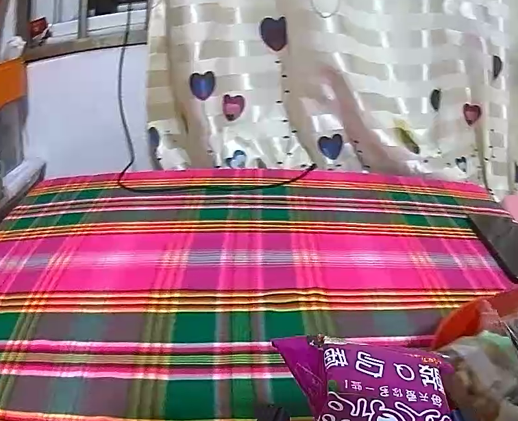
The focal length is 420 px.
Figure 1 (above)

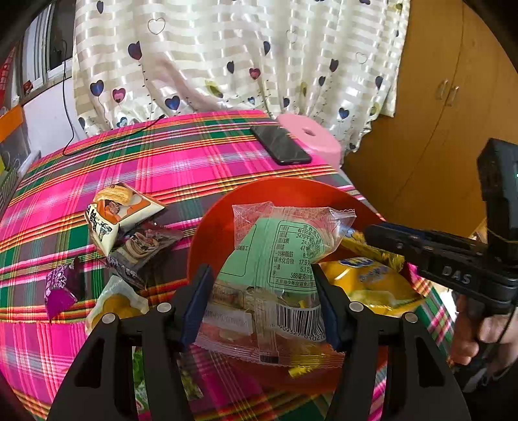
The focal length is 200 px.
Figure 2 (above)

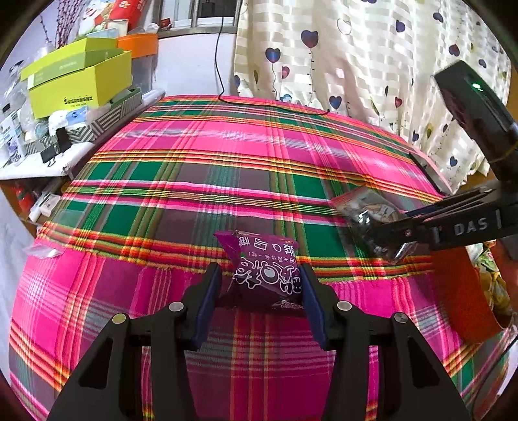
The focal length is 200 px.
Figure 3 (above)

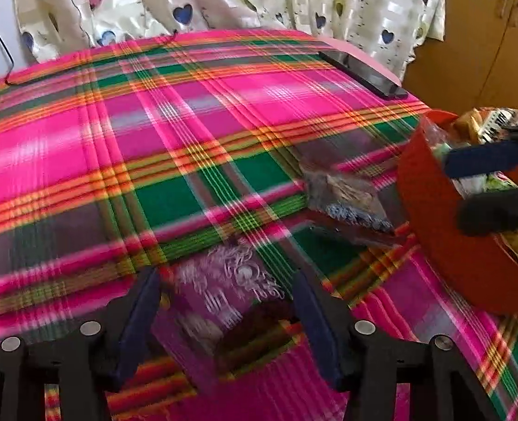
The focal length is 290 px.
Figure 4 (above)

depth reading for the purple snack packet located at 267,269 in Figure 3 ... 10.3 centimeters
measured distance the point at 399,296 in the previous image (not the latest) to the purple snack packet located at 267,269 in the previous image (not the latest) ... 14.1 centimeters
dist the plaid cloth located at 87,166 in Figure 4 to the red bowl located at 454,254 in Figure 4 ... 28.0 centimeters
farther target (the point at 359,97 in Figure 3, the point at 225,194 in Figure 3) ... The point at 359,97 in Figure 3
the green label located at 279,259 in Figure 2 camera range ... 10.5 centimeters
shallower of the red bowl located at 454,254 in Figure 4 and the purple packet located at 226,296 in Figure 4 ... The purple packet
